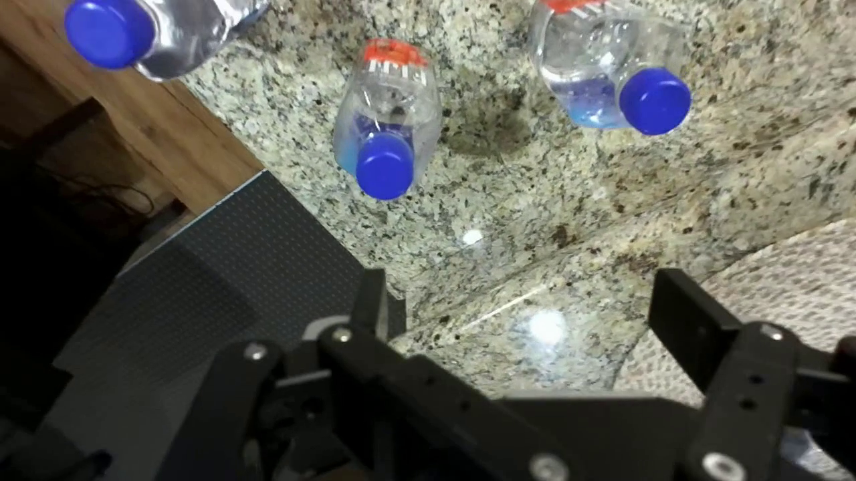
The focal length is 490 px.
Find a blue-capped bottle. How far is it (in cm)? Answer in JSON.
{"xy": [390, 115], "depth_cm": 28.8}
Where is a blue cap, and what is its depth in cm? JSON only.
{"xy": [655, 97], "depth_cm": 24.1}
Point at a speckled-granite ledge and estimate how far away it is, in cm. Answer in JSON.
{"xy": [566, 191], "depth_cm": 47.6}
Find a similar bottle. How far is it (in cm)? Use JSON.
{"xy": [607, 51], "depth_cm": 26.8}
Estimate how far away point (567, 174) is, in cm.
46.6
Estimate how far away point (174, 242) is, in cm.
151.8
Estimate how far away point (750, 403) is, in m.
0.086
